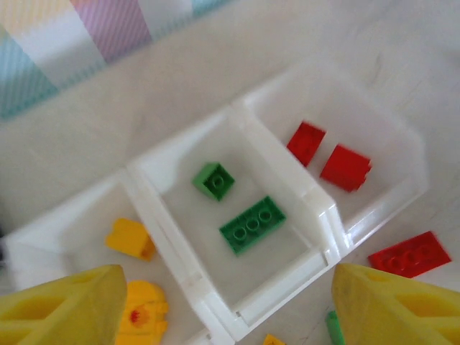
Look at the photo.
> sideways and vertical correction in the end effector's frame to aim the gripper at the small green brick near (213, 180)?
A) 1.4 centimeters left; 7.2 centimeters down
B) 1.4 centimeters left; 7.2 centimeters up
A)
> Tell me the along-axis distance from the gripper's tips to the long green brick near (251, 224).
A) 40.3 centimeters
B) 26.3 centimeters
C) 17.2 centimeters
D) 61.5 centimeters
C)
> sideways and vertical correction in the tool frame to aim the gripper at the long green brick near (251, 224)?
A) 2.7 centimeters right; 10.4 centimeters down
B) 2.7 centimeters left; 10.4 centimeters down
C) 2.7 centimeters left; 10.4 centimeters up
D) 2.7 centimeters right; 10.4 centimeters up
A)
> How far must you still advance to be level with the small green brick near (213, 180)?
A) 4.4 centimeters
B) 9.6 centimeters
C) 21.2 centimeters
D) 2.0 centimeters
C)
